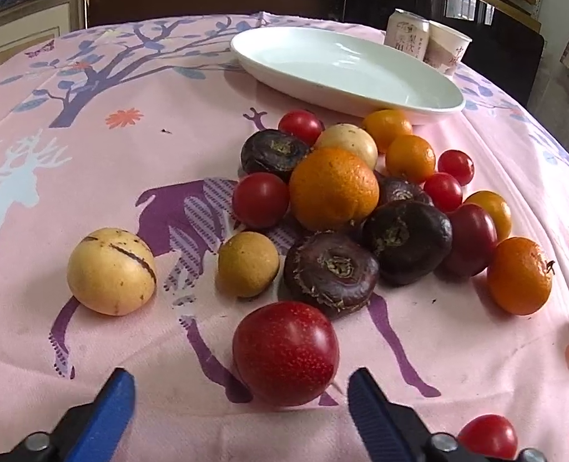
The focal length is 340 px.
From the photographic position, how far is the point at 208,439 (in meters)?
0.104

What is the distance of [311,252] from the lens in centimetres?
15.1

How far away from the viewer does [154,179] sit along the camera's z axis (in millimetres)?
201

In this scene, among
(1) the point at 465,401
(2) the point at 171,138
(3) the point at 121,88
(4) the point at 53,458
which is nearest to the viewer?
(4) the point at 53,458

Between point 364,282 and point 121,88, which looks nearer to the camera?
point 364,282

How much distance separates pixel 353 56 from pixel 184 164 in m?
0.322

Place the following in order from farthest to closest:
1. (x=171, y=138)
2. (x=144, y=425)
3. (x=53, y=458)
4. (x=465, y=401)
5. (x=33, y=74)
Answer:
1. (x=33, y=74)
2. (x=171, y=138)
3. (x=465, y=401)
4. (x=144, y=425)
5. (x=53, y=458)

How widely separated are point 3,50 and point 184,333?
1.312m

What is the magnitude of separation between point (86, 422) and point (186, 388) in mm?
55

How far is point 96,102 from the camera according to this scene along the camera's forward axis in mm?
271

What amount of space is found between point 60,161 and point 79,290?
138mm

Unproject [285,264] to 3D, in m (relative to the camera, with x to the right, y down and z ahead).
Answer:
(0.001, 0.015, 0.151)

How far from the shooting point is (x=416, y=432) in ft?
0.238

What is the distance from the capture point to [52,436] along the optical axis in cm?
5.9

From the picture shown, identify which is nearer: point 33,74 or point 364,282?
point 364,282

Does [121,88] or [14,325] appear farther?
[121,88]

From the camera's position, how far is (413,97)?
1.162ft

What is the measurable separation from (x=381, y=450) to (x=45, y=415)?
0.411 ft

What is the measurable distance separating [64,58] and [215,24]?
24.0cm

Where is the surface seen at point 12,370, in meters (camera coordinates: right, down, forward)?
(-0.119, 0.057, 0.105)

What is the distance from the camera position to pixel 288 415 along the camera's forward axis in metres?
0.116

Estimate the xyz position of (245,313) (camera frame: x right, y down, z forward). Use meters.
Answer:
(-0.017, 0.036, 0.146)

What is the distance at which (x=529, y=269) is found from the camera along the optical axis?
5.88 inches
